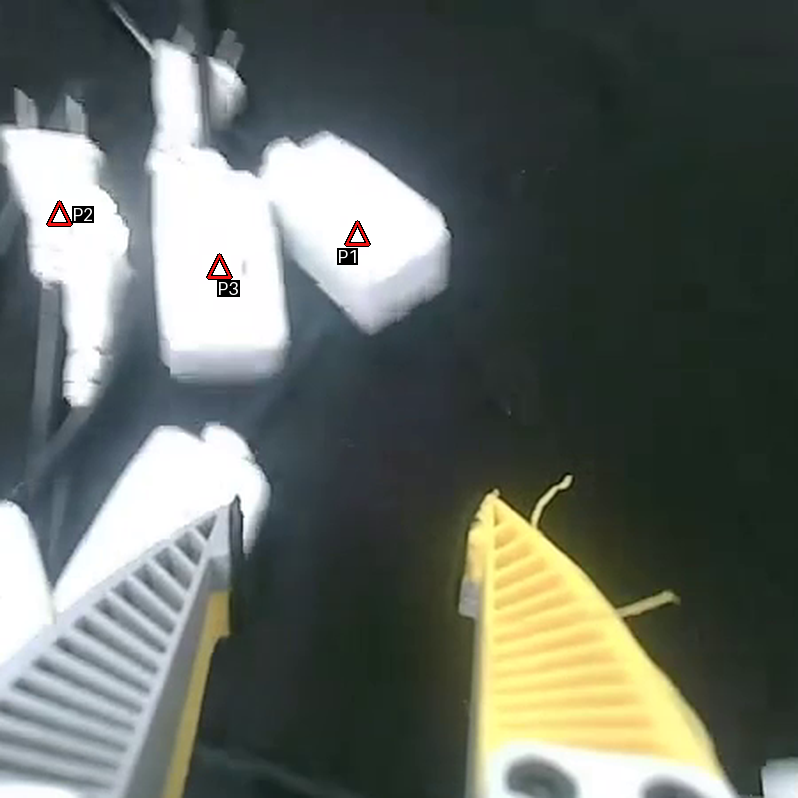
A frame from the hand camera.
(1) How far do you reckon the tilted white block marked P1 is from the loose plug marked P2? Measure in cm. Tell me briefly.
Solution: roughly 7.8 centimeters
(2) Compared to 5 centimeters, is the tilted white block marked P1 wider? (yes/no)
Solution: No.
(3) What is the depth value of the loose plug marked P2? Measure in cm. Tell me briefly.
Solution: Somewhere near 21.3 centimeters.
